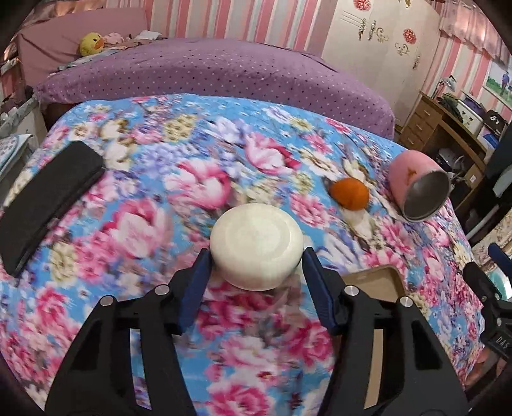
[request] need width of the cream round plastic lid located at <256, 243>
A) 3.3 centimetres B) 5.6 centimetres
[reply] B
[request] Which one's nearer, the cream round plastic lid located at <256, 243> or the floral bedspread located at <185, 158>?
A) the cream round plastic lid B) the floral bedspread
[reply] A
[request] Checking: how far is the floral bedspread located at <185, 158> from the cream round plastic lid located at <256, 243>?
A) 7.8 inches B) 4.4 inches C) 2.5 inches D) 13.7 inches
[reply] B
